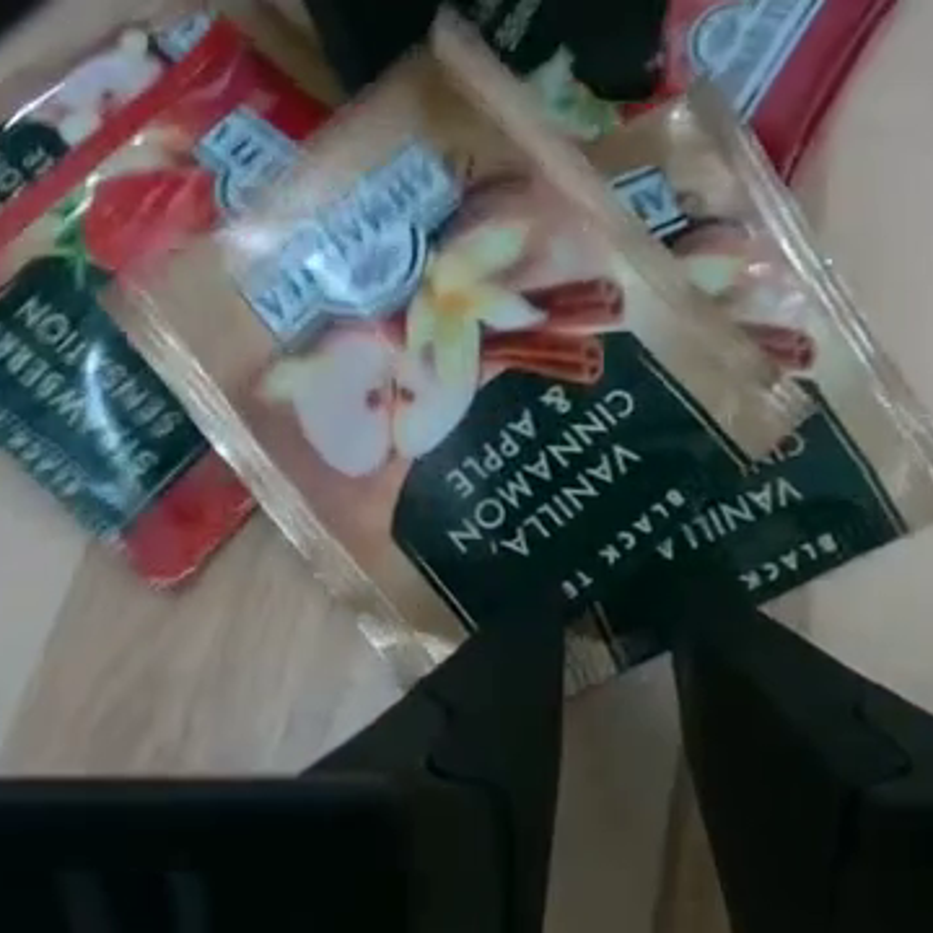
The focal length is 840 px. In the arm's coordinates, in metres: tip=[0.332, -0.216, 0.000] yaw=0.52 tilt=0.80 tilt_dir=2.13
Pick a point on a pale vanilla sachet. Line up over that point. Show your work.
Pale vanilla sachet: pixel (542, 418)
Spot straight below the gripper: (624, 627)
Offset right in the picture ≈ -0.010 m
Offset up in the picture ≈ 0.027 m
Picture right, in the arm's axes = (cos(yaw), sin(yaw)) = (cos(0.52), sin(0.52)) = (0.868, 0.497)
Picture up, in the arm's axes = (-sin(yaw), cos(yaw)) = (-0.497, 0.868)
Move = offset right * picture right + offset up * picture up = -0.010 * (0.868, 0.497) + 0.027 * (-0.497, 0.868) = (-0.022, 0.018) m
Target = tip + move = (0.332, -0.216) + (-0.022, 0.018) = (0.310, -0.198) m
Distance to move = sqrt((-0.022)^2 + 0.018^2) = 0.028 m
Lined up before the move (within 0.02 m)? 0.028 >= 0.02, so no
